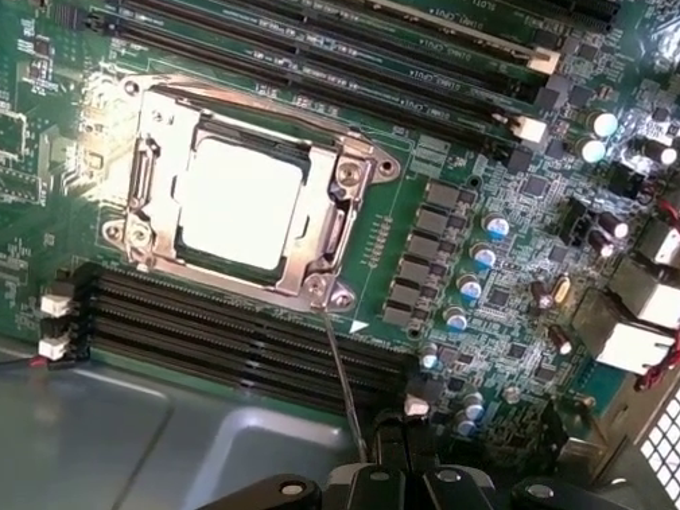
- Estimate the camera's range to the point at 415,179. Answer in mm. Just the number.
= 193
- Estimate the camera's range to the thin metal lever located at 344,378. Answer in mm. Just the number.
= 219
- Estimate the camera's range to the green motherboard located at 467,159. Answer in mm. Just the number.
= 189
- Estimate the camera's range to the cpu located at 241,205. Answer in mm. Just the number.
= 194
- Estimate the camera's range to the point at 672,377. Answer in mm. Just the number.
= 178
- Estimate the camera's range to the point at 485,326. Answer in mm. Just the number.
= 213
